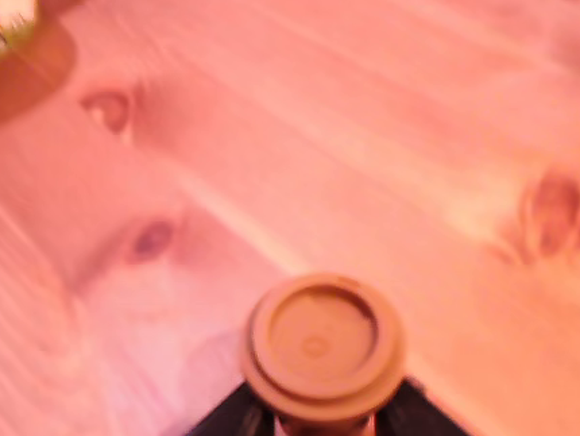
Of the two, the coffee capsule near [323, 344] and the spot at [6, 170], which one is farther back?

spot at [6, 170]

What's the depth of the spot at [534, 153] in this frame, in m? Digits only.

0.194

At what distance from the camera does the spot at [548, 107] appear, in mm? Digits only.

209

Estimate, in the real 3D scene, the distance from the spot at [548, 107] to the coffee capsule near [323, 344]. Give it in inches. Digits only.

5.9

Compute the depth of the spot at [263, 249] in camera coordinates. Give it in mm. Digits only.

173

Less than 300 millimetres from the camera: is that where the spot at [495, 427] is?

yes

